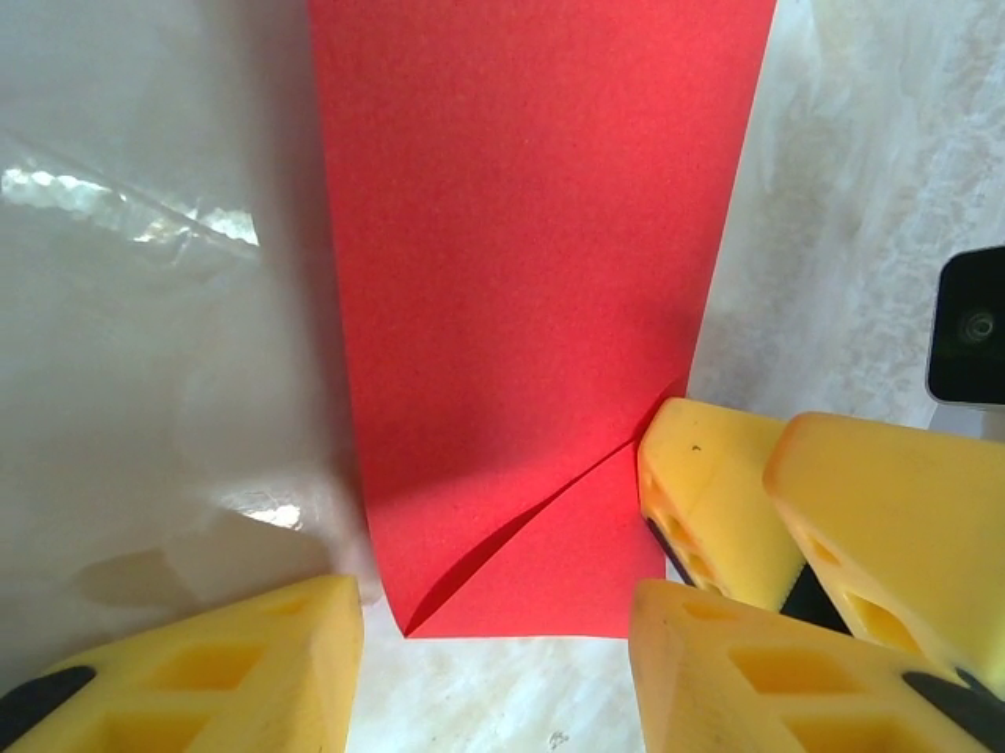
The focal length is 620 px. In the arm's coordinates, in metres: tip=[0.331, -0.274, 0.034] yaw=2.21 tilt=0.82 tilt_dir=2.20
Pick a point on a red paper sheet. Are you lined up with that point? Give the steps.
Red paper sheet: at (536, 152)
Where the gripper would land, going straight down: (424, 553)
Gap right in the picture ≈ 0.025 m
Gap up in the picture ≈ 0.062 m
Picture right, in the arm's axes = (cos(yaw), sin(yaw)) = (cos(2.21), sin(2.21)) = (-0.597, 0.803)
Picture up, in the arm's axes = (-sin(yaw), cos(yaw)) = (-0.803, -0.597)
Move = gap right × picture right + gap up × picture up = 0.025 × (-0.597, 0.803) + 0.062 × (-0.803, -0.597) = (-0.065, -0.017) m
Goal = tip + move = (0.331, -0.274) + (-0.065, -0.017) = (0.266, -0.291) m
Length of the move = √((-0.065)² + (-0.017)²) = 0.067 m
Lined up (within 0.02 m)? 0.067 ≥ 0.02, so no
